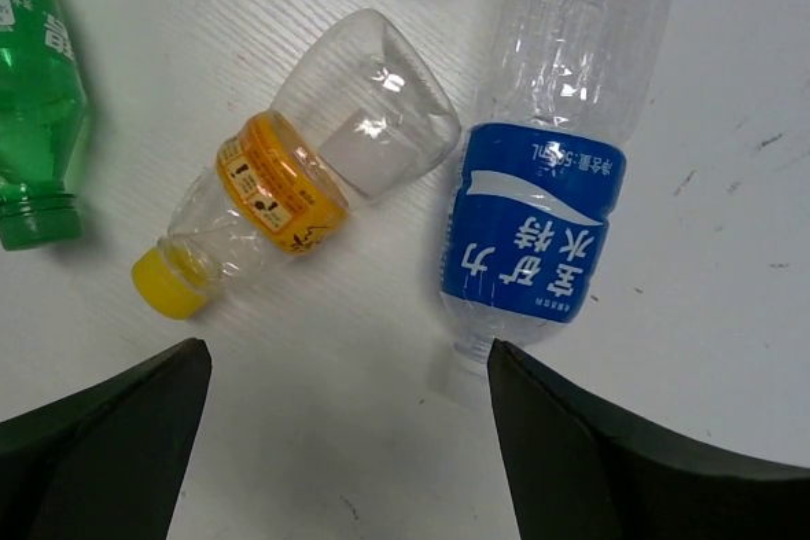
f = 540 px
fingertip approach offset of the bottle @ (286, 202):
6.9 centimetres.
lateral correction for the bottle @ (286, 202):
Left.
